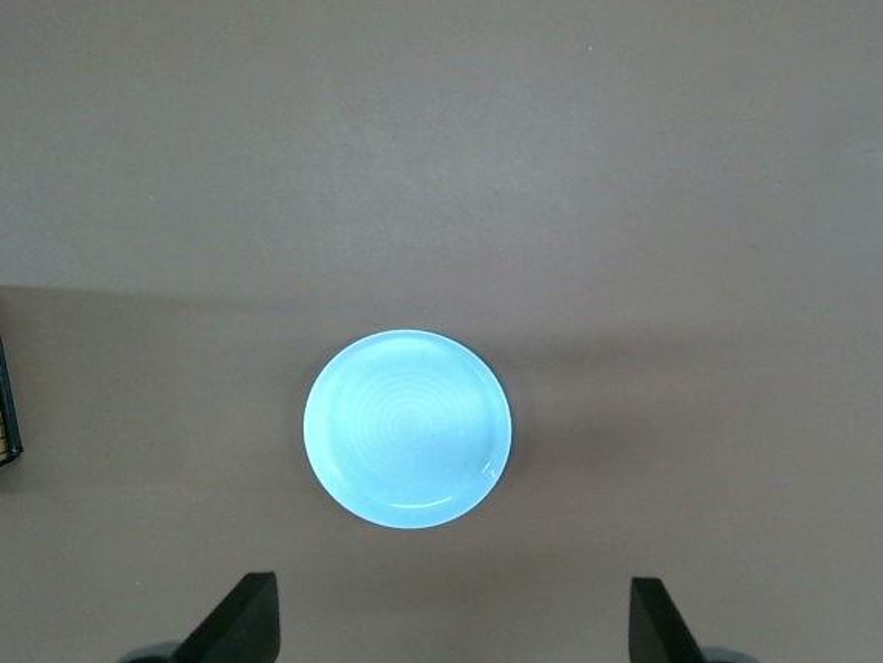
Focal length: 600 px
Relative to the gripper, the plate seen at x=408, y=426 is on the left.
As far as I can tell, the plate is 55.3cm from the camera.
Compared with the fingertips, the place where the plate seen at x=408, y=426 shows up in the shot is higher.
